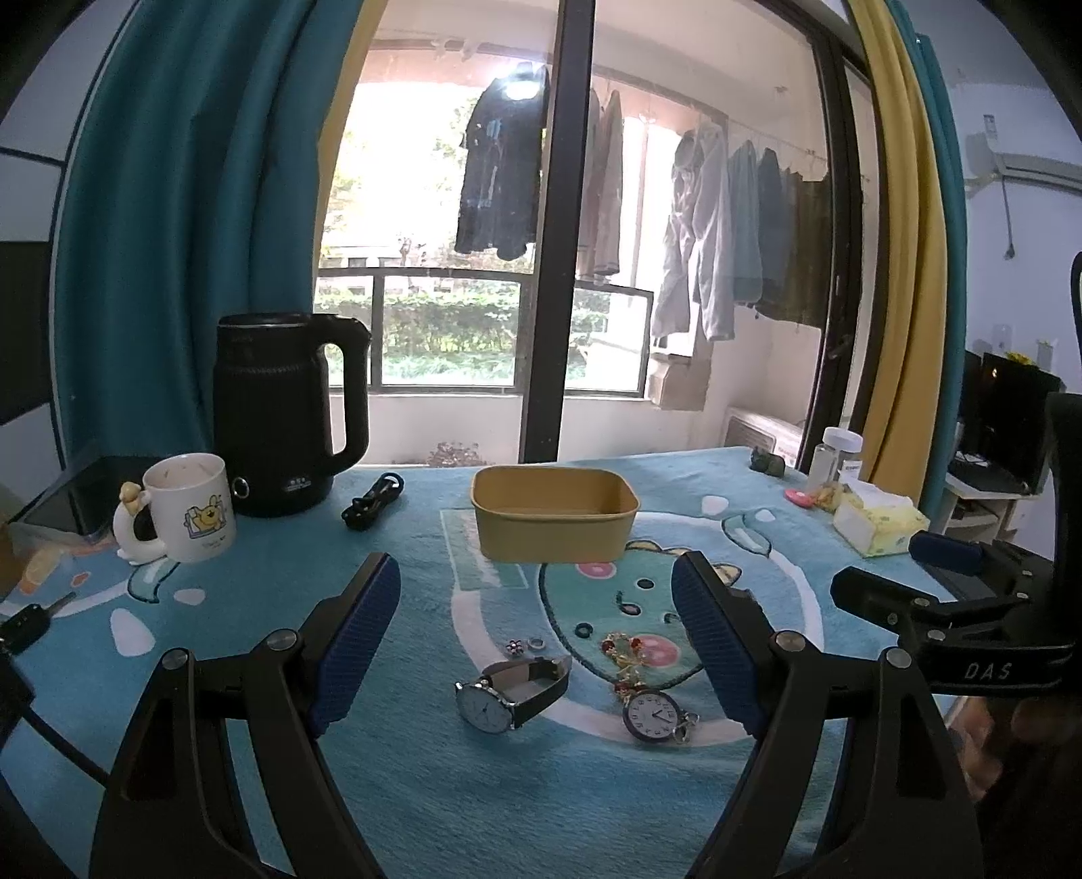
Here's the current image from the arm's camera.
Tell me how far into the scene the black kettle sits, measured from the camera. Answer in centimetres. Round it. About 37 cm.
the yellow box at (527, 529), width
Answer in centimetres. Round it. About 14 cm.
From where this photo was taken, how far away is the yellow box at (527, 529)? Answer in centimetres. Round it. About 36 cm.
